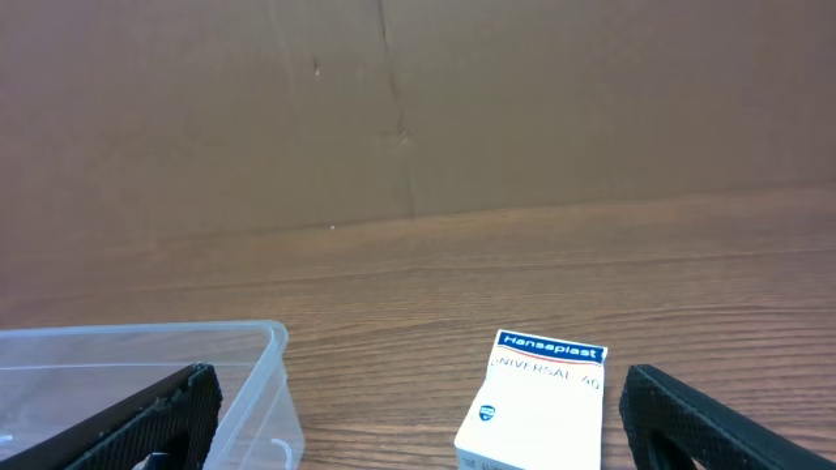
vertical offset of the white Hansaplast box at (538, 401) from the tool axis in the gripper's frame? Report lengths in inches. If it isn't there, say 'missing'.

down 5.1

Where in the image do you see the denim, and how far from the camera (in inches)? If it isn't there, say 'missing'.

missing

